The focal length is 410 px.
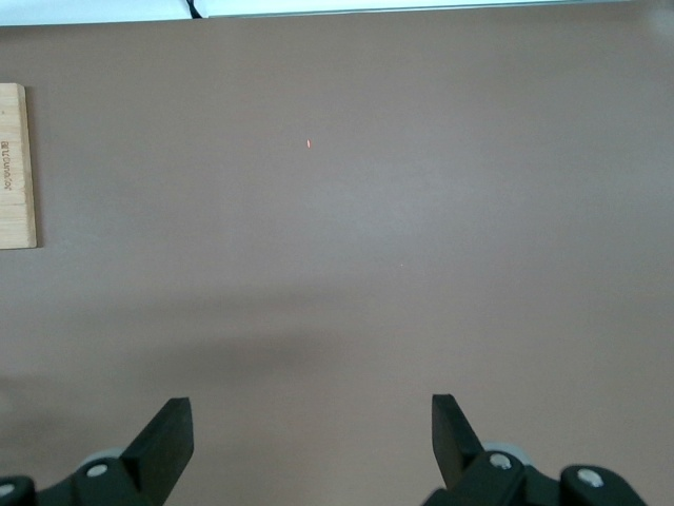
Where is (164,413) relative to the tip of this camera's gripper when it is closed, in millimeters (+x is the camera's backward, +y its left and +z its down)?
(29, 47, -7)

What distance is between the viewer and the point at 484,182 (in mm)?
624

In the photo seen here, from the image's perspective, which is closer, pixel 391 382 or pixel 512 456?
pixel 512 456

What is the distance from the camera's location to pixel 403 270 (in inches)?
24.54

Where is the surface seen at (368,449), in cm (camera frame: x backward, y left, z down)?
(-62.8, -4.4, 30.1)

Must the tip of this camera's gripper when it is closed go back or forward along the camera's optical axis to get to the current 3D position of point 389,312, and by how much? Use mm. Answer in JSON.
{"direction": "forward", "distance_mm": 460}

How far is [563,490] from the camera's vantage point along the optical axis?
0.316 ft

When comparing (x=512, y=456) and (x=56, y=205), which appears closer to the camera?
(x=512, y=456)

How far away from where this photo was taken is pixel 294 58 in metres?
0.611

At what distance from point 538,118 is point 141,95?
0.604 m

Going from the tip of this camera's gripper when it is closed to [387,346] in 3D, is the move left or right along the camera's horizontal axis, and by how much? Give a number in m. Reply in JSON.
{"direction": "right", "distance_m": 0.084}

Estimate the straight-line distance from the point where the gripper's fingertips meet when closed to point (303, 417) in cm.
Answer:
50.0

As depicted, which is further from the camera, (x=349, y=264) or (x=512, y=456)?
(x=349, y=264)

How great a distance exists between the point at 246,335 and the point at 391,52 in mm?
483

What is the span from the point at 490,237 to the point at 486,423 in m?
0.289

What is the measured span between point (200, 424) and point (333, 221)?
36.9 cm

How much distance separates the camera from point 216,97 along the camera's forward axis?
60.9cm

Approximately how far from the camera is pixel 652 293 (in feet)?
2.082

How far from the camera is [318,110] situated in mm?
614

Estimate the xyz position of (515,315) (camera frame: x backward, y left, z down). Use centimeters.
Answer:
(-63.0, -27.3, 9.5)

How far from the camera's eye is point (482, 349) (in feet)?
2.065

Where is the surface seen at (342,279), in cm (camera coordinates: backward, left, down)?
(-62.1, -0.5, 3.8)

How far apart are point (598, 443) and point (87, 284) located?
829 mm

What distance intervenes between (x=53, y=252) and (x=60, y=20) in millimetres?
346

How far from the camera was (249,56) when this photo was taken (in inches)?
24.00
